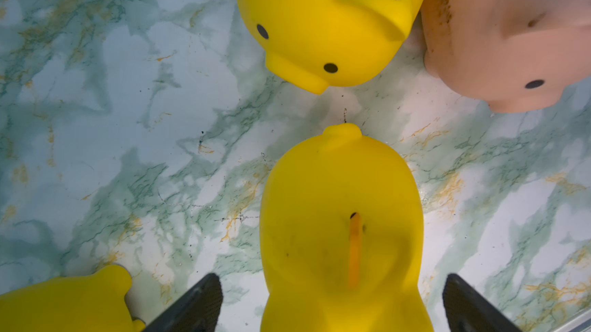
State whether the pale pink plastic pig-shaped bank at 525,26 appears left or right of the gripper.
right
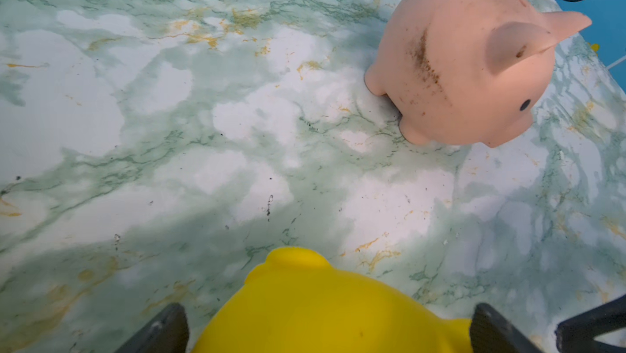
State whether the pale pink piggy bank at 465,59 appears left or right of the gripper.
right
